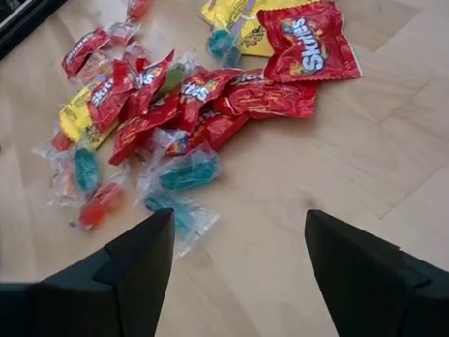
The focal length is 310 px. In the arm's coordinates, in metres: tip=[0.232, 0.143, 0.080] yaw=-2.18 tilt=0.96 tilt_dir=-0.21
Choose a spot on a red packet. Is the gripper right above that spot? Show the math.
Red packet: at (96, 38)
Where the gripper would land: (308, 265)
Gap right in the image ≈ -0.238 m
Gap up in the image ≈ 0.318 m
Image right, in the arm's axes = (cos(yaw), sin(yaw)) = (cos(-2.18), sin(-2.18)) = (-0.572, -0.820)
Image up, in the arm's axes = (-sin(yaw), cos(yaw)) = (0.820, -0.572)
Move = gap right × image right + gap up × image up = -0.238 × (-0.572, -0.820) + 0.318 × (0.820, -0.572) = (0.397, 0.013) m
New position = tip + move = (0.232, 0.143) + (0.397, 0.013) = (0.629, 0.156) m
Length of the move = √(0.397² + 0.013²) = 0.397 m
Lined up (within 0.02 m)? 0.397 ≥ 0.02, so no
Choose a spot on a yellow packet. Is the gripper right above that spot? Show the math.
Yellow packet: at (223, 9)
Where the gripper would land: (308, 265)
Gap right in the image ≈ -0.053 m
Gap up in the image ≈ 0.272 m
Image right, in the arm's axes = (cos(yaw), sin(yaw)) = (cos(-2.18), sin(-2.18)) = (-0.572, -0.820)
Image up, in the arm's axes = (-sin(yaw), cos(yaw)) = (0.820, -0.572)
Move = gap right × image right + gap up × image up = -0.053 × (-0.572, -0.820) + 0.272 × (0.820, -0.572) = (0.253, -0.112) m
New position = tip + move = (0.232, 0.143) + (0.253, -0.112) = (0.485, 0.031) m
Length of the move = √(0.253² + (-0.112)²) = 0.277 m
Lined up (within 0.02 m)? 0.277 ≥ 0.02, so no
